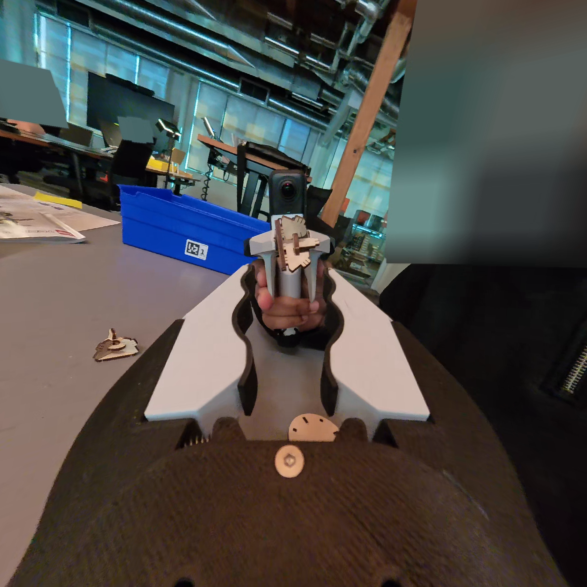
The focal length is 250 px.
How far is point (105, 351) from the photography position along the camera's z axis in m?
0.21

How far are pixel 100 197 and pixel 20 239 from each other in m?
2.19

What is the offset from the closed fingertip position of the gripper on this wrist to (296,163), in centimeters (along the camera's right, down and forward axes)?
(1.6, -79.1, 137.2)

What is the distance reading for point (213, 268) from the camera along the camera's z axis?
0.49 meters

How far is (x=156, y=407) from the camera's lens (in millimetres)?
64

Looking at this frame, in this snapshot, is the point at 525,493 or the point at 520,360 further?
the point at 520,360

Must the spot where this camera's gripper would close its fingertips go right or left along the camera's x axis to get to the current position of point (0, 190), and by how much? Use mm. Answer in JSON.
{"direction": "left", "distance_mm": 595}

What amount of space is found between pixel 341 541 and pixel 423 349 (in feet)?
0.19

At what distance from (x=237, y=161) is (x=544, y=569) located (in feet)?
5.82

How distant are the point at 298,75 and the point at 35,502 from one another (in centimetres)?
569.0

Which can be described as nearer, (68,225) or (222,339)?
(222,339)

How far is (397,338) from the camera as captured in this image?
0.09 m

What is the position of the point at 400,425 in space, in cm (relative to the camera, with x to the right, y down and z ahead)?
(2.7, 3.3, 6.1)

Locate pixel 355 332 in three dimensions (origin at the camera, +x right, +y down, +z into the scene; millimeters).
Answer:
(22, 14, 89)

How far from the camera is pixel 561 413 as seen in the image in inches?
6.60

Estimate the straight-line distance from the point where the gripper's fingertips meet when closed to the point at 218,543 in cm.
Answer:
12.6

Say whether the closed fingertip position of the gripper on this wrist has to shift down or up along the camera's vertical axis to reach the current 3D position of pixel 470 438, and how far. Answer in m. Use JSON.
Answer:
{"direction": "down", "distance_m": 0.049}

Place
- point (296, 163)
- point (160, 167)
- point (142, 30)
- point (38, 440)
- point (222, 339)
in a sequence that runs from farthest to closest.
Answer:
point (142, 30) > point (160, 167) > point (296, 163) > point (38, 440) > point (222, 339)

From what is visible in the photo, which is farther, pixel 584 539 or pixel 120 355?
pixel 120 355

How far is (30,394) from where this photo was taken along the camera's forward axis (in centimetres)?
16.5

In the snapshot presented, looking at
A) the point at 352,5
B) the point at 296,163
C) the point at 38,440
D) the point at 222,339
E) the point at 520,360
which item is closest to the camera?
the point at 222,339

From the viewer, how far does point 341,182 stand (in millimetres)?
2757

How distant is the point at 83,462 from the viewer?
0.174 ft

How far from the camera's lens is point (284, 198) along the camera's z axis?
291 millimetres

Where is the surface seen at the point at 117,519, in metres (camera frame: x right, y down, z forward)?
(-0.030, 0.039, 0.043)

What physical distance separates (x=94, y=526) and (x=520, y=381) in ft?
0.87

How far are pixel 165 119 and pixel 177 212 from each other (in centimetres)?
600.7
